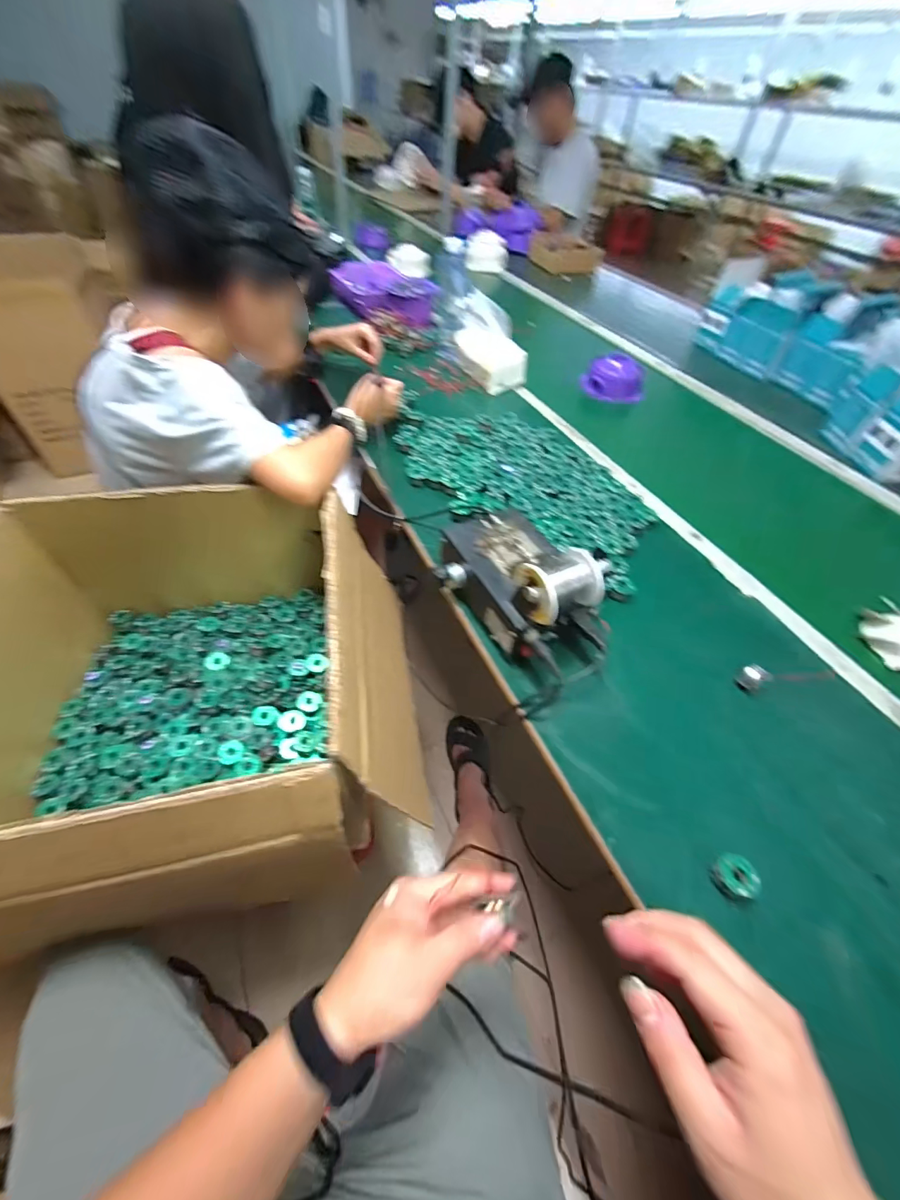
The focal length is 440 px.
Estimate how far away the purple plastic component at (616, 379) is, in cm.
104.3
